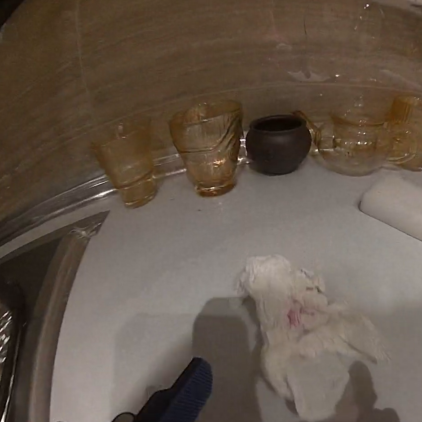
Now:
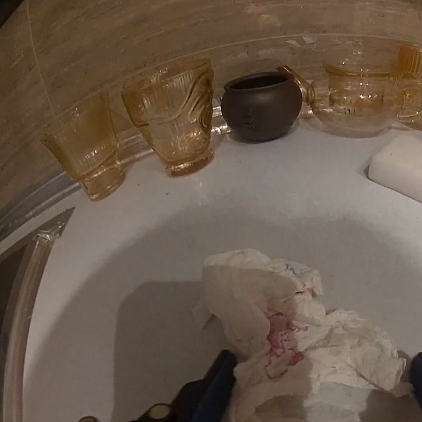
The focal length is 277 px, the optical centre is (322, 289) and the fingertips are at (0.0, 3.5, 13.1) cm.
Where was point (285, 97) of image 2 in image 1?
[298, 140]
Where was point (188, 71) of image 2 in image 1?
[227, 113]
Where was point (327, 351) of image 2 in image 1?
[328, 329]
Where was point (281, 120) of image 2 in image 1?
[293, 158]
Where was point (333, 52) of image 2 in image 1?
[339, 99]
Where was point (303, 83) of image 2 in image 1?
[312, 126]
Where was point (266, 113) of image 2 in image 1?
[282, 152]
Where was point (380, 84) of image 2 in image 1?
[374, 132]
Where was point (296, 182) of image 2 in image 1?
[303, 210]
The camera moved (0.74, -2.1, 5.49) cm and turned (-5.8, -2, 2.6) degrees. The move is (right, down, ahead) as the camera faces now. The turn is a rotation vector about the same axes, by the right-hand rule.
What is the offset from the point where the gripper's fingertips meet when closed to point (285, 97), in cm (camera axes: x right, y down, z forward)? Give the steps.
In image 1: (298, 140)
Lens distortion: too large to triangulate
Depth ≈ 19.5 cm
Right of the camera ≈ -3.2 cm
Down from the camera ≈ -16.5 cm
Offset = (right, down, depth) - fingertips = (-3.2, -16.5, 19.5) - (0.0, 3.5, 13.1) = (-3.2, -20.0, 6.4) cm
Between the fingers? no
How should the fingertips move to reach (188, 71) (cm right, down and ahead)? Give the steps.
In image 1: (227, 113)
Lens distortion: too large to triangulate
Depth ≈ 13.9 cm
Right of the camera ≈ -10.0 cm
Down from the camera ≈ -16.2 cm
Offset = (right, down, depth) - fingertips = (-10.0, -16.2, 13.9) - (0.0, 3.5, 13.1) = (-10.0, -19.7, 0.8) cm
Between the fingers? no
